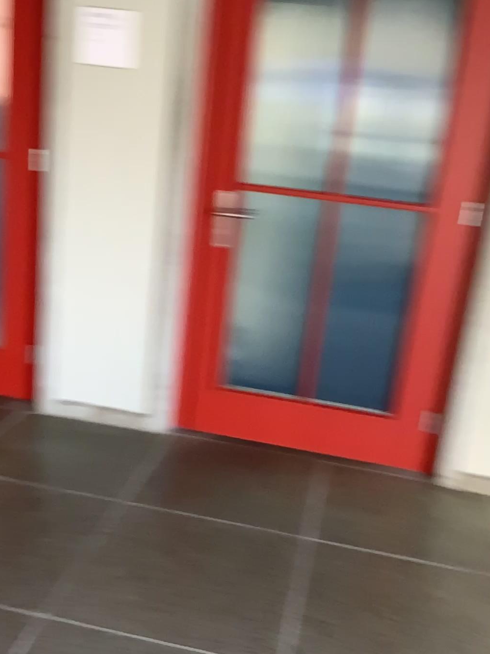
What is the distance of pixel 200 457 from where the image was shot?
3.24 metres

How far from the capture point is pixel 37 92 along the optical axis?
3.26 metres

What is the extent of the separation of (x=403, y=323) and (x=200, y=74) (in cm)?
129

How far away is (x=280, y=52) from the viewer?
3.80 metres

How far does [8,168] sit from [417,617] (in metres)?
2.40

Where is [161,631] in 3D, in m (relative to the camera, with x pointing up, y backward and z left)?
(-0.85, -2.14, 0.24)

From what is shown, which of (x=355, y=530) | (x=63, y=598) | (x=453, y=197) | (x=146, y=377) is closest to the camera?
(x=63, y=598)

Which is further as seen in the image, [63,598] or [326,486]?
[326,486]

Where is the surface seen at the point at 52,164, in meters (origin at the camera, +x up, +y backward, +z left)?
(0.68, -3.27, 0.81)

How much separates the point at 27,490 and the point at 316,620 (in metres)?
1.17

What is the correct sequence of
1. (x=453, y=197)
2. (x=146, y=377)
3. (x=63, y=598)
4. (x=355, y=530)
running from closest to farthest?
(x=63, y=598) < (x=355, y=530) < (x=453, y=197) < (x=146, y=377)

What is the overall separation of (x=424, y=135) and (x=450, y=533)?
1501 millimetres

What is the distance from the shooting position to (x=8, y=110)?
327 cm

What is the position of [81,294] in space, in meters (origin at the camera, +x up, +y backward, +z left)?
(0.14, -3.35, 0.71)

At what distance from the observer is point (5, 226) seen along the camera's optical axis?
339 centimetres

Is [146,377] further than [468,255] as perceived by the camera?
Yes

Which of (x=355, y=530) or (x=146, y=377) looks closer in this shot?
(x=355, y=530)

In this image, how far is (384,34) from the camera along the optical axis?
2906 millimetres

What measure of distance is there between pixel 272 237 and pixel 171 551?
2002 millimetres

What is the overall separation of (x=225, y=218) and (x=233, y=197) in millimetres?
93

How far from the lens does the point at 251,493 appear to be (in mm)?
2971

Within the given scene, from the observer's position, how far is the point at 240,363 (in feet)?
14.0

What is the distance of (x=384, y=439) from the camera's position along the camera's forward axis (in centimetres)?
331
